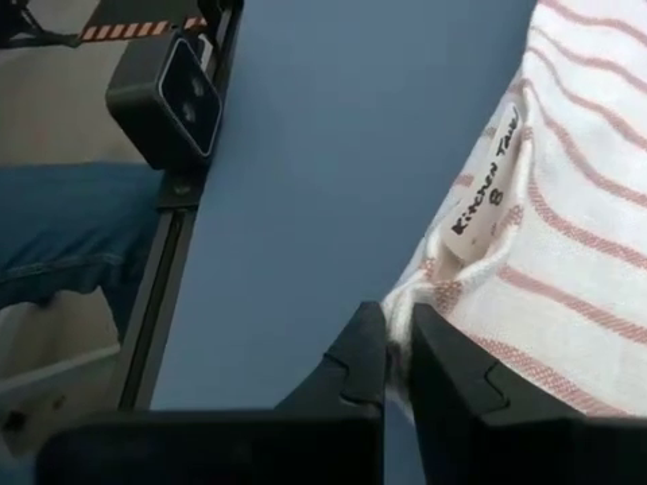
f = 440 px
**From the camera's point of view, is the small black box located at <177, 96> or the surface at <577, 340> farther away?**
The small black box located at <177, 96>

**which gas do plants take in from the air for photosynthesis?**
carbon dioxide

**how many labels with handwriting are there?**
just one

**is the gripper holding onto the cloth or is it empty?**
holding the cloth

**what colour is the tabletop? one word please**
blue

